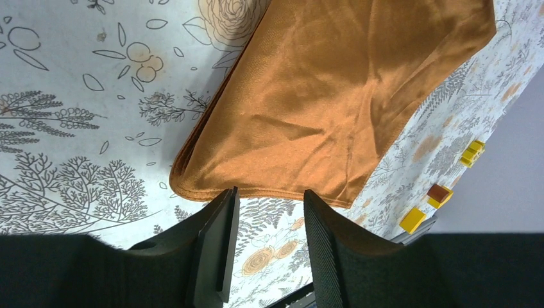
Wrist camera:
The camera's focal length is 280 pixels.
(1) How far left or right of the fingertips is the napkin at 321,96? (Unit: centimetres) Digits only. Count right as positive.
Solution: 3.6
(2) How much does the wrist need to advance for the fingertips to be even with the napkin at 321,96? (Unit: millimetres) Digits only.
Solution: 74
